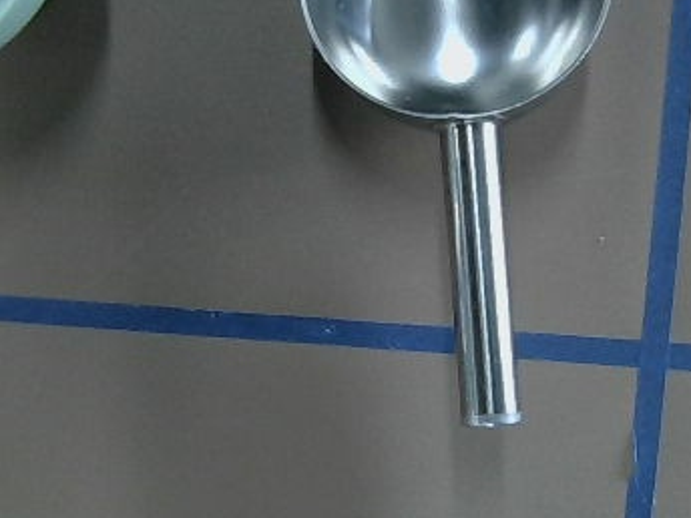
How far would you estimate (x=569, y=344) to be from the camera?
32.8 cm

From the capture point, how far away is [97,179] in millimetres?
347

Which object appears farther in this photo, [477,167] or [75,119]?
[75,119]

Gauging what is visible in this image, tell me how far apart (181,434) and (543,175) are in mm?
163

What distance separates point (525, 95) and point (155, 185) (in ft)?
0.459

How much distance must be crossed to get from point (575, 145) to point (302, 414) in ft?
0.455

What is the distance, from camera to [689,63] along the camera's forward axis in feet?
1.048

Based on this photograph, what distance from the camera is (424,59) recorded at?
300 mm

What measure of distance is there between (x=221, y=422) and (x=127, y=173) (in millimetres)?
97

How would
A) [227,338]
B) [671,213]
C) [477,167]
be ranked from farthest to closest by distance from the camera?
1. [227,338]
2. [671,213]
3. [477,167]

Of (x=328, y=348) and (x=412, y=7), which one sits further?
(x=328, y=348)

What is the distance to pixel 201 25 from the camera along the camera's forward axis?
340 mm

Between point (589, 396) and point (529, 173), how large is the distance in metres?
0.083

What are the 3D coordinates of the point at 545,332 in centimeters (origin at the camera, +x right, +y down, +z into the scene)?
(7.2, 2.6, 32.9)

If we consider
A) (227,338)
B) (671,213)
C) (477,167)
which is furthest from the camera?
(227,338)

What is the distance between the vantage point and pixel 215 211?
0.343 metres

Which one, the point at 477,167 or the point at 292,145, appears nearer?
the point at 477,167

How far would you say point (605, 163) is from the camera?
12.77 inches

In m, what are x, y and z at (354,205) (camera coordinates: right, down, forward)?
(0.003, -0.019, 0.336)

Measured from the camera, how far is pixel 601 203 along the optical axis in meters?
0.325

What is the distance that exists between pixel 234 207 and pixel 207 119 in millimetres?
33

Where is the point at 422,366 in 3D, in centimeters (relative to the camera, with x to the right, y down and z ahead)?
(2.8, 3.9, 33.5)

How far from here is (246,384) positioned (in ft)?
1.127
